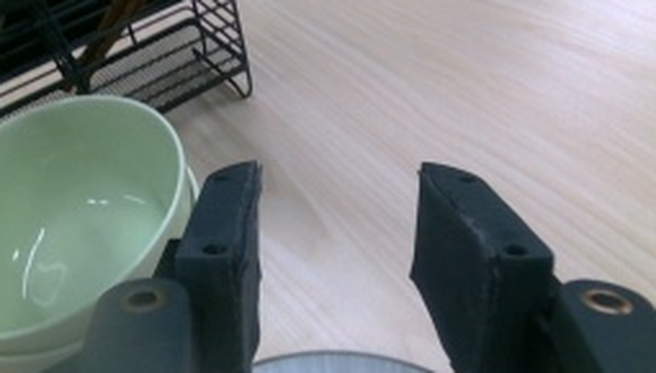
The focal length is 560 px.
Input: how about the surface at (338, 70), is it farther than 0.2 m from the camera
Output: yes
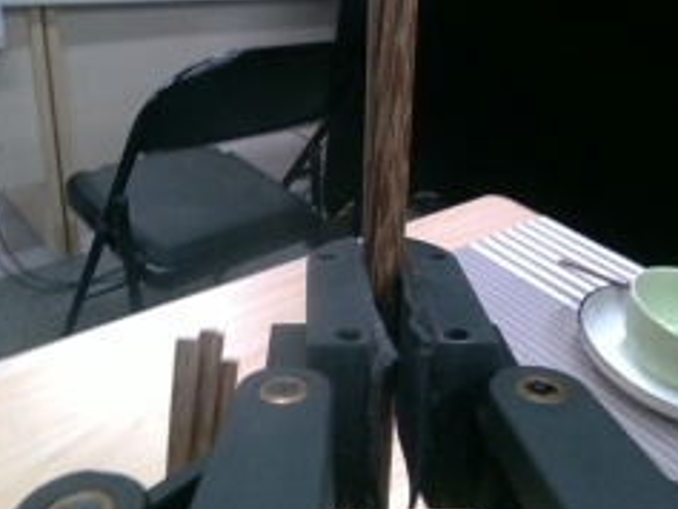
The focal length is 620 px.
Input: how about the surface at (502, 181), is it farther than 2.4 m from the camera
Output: no
